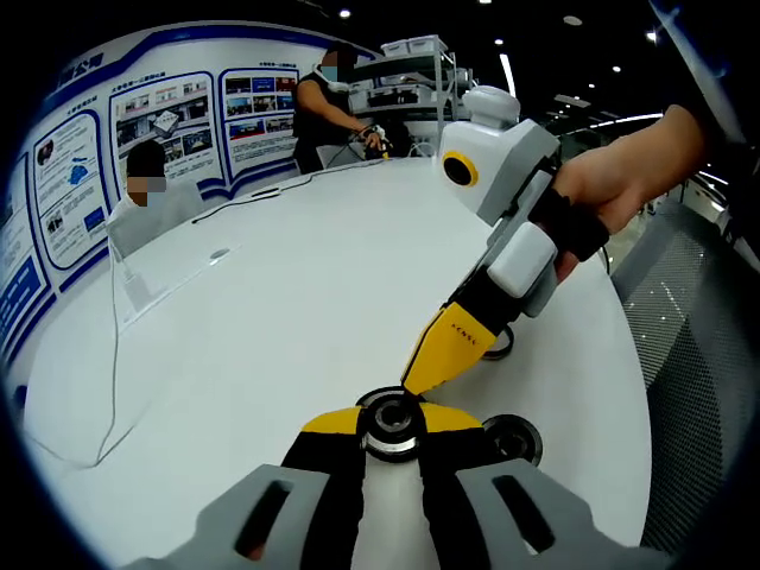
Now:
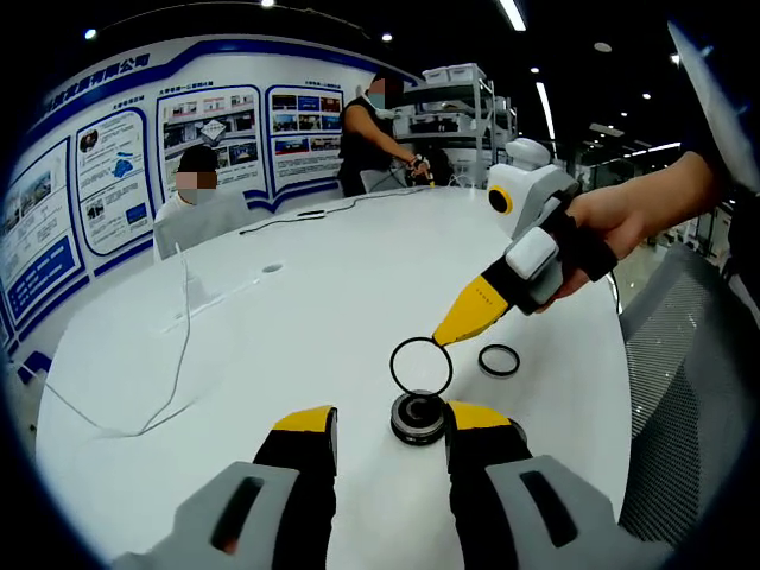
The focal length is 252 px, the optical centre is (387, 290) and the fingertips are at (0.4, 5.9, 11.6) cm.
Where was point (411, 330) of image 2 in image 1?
[374, 320]
